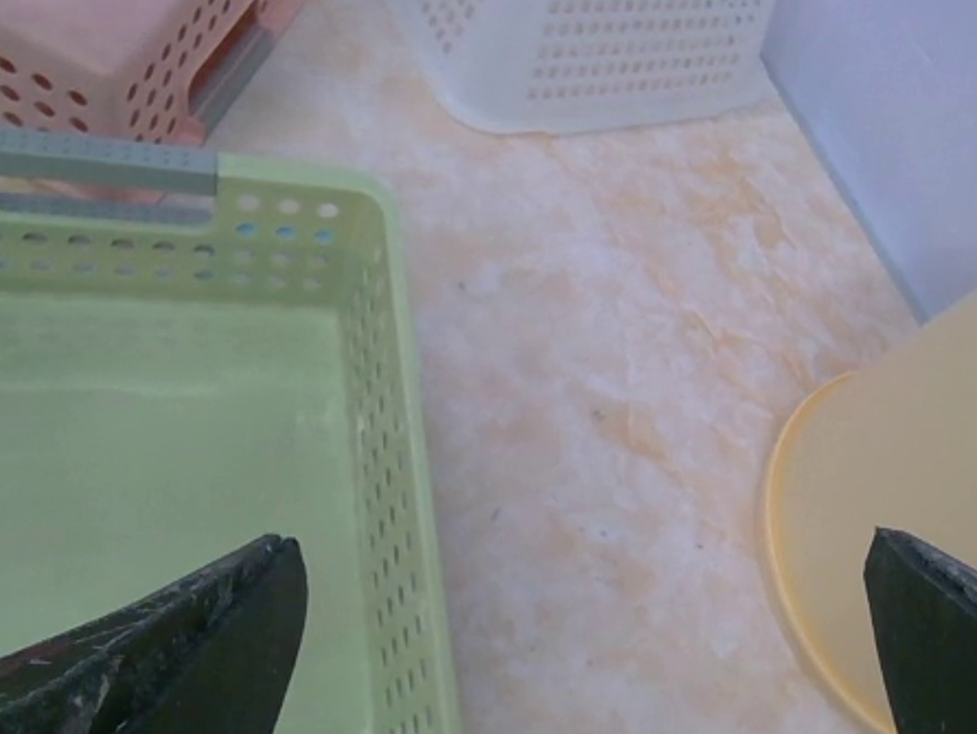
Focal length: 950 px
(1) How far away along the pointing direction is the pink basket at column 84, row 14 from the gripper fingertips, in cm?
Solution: roughly 30.3 centimeters
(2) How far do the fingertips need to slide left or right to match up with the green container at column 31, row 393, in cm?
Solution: left 24.0 centimeters
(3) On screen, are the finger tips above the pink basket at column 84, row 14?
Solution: no
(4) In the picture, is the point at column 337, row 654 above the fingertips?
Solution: no
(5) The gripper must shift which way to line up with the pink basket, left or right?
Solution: left
